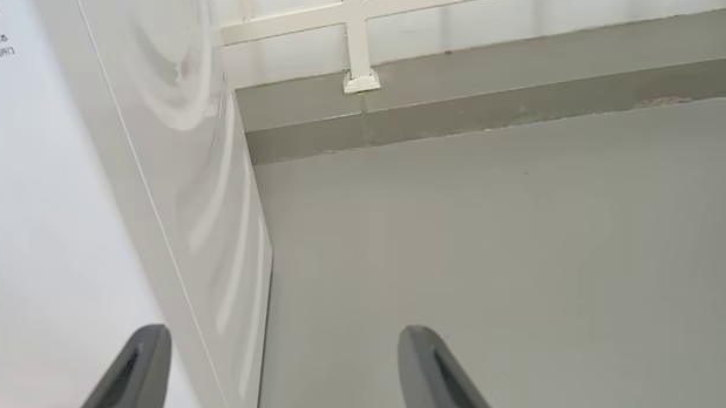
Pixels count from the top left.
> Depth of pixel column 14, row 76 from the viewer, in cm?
about 29 centimeters
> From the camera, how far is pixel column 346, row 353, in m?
about 0.73 meters
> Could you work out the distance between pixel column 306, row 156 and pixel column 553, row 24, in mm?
about 611 millimeters
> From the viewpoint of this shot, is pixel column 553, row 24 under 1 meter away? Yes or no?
no
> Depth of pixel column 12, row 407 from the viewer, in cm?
about 42 centimeters
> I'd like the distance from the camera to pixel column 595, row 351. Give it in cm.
about 70 centimeters
